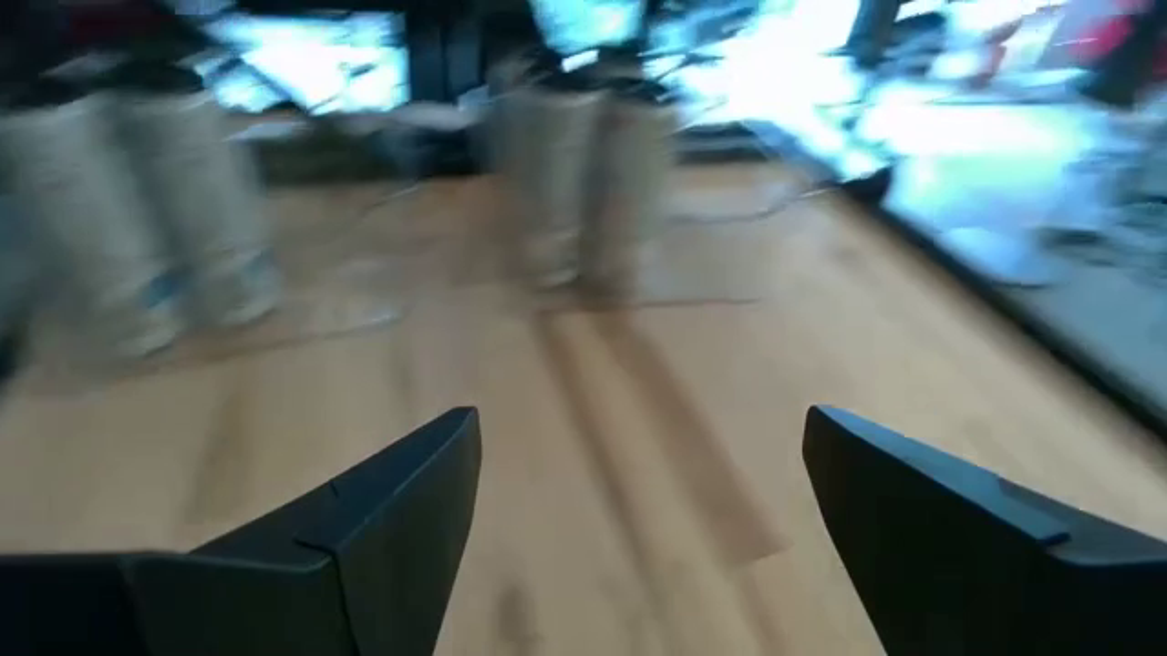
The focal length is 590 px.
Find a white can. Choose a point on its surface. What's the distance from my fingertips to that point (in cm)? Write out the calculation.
Where the fingertips would meet: pixel (650, 429), depth ≈ 10.9 cm
White can: pixel (66, 164), depth ≈ 28.7 cm
Forward = object depth - fingertip depth = 28.7 - 10.9 = 17.8 cm
Right of the fingertips ≈ -26.9 cm
Down from the fingertips ≈ -9.9 cm
Distance = √(forward² + right² + down²) = √(17.8² + (-26.9)² + (-9.9)²) = 33.7 cm
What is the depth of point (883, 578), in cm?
8.2
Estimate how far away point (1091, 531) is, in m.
0.061
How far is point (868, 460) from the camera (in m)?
0.084
